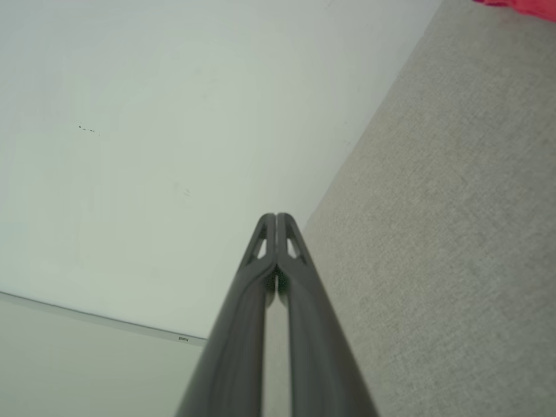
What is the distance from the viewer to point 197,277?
90.7 centimetres

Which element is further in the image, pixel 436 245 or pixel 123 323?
pixel 123 323

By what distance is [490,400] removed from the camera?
0.142 metres

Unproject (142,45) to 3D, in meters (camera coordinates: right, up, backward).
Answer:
(-0.261, 0.315, -0.530)

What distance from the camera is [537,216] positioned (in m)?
0.145

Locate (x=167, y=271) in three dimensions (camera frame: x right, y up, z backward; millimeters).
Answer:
(-354, -199, -899)

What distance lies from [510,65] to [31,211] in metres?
0.990

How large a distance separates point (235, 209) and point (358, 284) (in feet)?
1.684

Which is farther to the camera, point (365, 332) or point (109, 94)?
point (109, 94)

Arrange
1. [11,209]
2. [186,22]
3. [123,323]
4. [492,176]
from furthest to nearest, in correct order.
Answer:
[123,323]
[11,209]
[186,22]
[492,176]

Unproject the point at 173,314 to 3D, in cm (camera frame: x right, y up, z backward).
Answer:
(-38.6, -38.8, -103.7)

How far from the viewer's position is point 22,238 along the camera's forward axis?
78.7 centimetres

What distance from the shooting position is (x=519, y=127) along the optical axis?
16.7 centimetres

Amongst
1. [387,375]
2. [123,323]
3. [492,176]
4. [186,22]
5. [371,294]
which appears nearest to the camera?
[492,176]

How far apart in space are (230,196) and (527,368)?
0.648 m

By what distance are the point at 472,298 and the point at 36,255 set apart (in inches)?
42.43

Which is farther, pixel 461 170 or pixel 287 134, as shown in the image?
pixel 287 134

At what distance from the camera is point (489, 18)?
21.5 centimetres

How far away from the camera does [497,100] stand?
0.611 feet

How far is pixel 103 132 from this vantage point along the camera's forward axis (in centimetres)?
63.7

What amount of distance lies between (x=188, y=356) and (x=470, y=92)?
1.223 metres

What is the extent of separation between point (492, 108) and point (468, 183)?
0.054 m

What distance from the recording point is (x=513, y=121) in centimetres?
17.1
